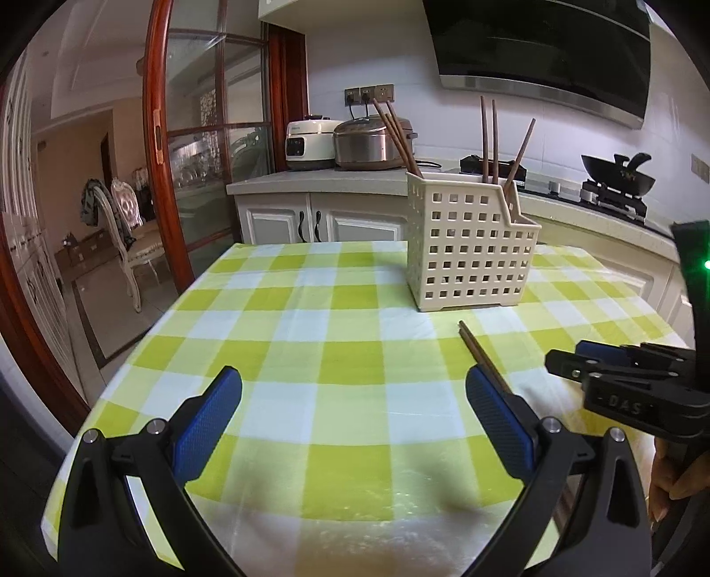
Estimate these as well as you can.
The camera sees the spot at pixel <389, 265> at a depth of 42.0 cm.
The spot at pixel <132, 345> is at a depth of 134.1 cm.
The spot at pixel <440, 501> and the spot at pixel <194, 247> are 121.4 cm apart.
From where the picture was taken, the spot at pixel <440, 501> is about 12.7 cm away.
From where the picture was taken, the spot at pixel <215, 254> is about 115.5 cm away.
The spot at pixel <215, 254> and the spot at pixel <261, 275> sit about 90.9 cm from each other.
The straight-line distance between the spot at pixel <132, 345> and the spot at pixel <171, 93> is 150.3 cm.
